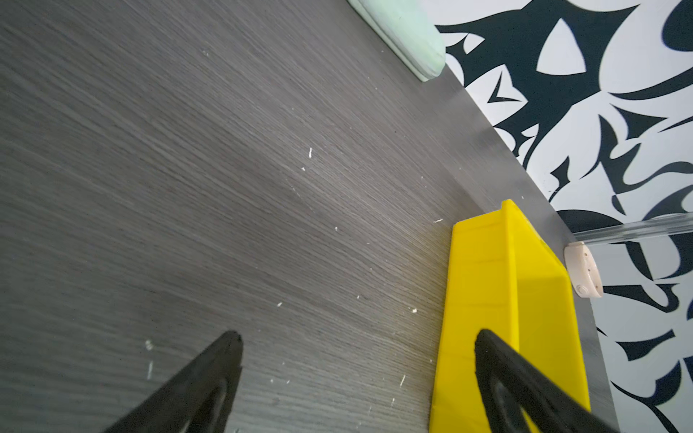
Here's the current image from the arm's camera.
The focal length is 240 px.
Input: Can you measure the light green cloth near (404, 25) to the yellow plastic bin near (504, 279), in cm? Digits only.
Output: 31.5
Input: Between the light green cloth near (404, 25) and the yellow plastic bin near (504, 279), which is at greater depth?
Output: light green cloth
